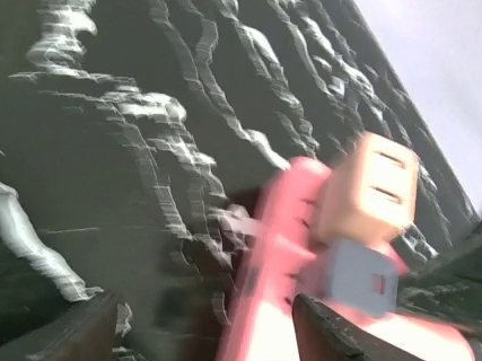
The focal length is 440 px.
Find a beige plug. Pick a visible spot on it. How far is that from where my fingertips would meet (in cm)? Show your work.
Where the fingertips would meet: at (204, 303), depth ≈ 14.9 cm
Beige plug: at (365, 203), depth ≈ 17.0 cm
Ahead = object depth − fingertip depth = 17.0 − 14.9 = 2.1 cm
Right of the fingertips ≈ 6.2 cm
Down from the fingertips ≈ -3.6 cm
Total distance = √(ahead² + right² + down²) = √(2.1² + 6.2² + (-3.6)²) = 7.5 cm
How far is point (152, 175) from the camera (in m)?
0.204
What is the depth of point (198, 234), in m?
0.212
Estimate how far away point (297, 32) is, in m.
0.305
